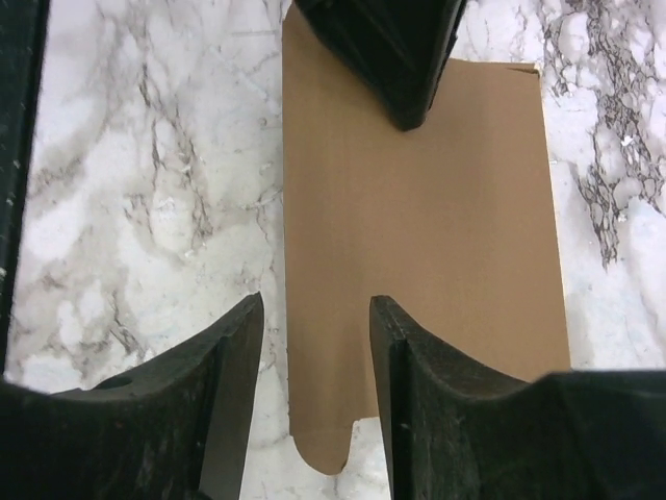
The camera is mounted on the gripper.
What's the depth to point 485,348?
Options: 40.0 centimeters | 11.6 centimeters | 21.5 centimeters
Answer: 21.5 centimeters
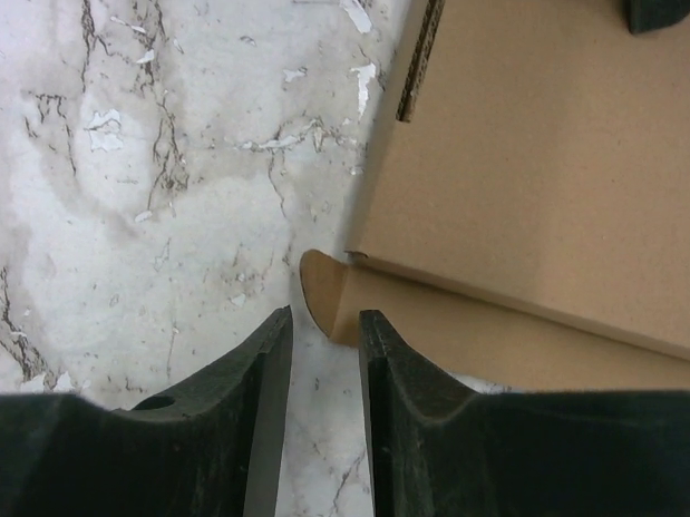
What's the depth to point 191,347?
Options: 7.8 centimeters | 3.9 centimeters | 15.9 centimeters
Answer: 15.9 centimeters
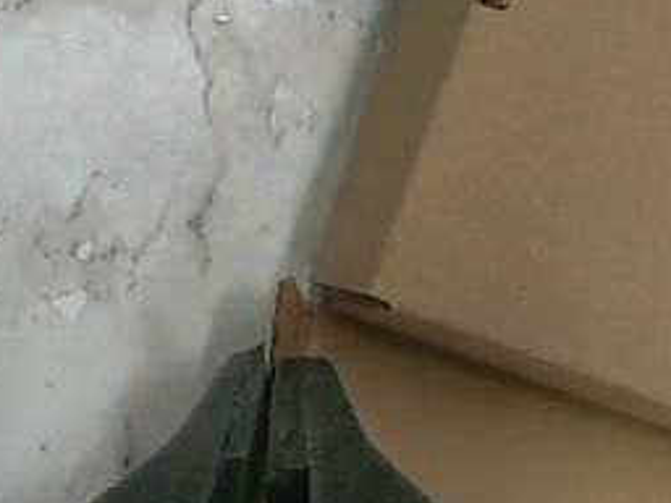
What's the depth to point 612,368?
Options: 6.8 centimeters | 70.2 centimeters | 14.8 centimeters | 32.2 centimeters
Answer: 14.8 centimeters
